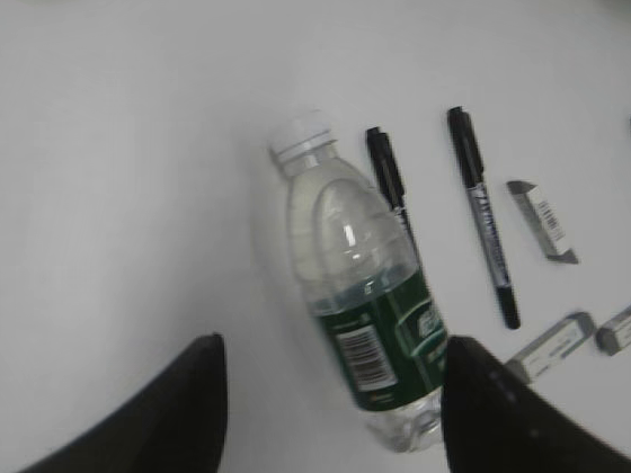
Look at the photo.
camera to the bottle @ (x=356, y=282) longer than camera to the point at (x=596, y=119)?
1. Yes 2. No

2.

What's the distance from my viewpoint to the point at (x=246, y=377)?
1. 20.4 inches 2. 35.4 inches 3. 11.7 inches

3.

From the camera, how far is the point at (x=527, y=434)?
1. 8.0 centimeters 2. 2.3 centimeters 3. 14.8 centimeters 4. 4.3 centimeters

1.

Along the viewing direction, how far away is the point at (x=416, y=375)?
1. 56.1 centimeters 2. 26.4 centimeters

2.

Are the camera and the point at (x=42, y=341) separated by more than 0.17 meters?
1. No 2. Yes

2.

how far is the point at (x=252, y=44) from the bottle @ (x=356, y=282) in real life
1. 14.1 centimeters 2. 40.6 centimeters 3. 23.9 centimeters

1.

